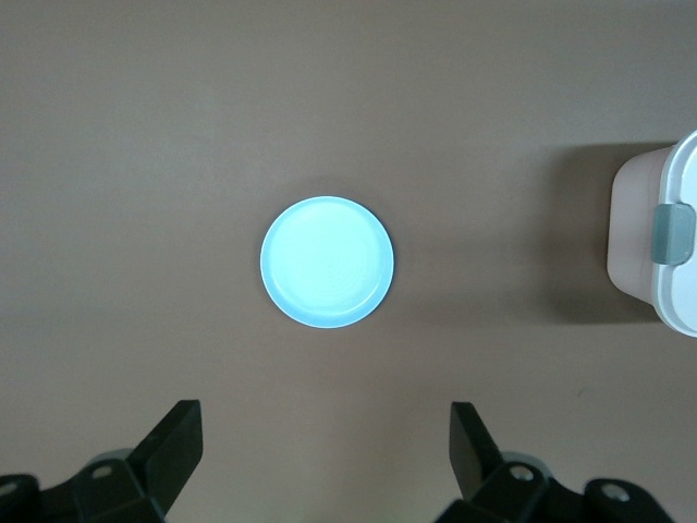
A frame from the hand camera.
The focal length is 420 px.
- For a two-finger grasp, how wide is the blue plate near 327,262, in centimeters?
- 18.8cm
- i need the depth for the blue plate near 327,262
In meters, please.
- 0.604m
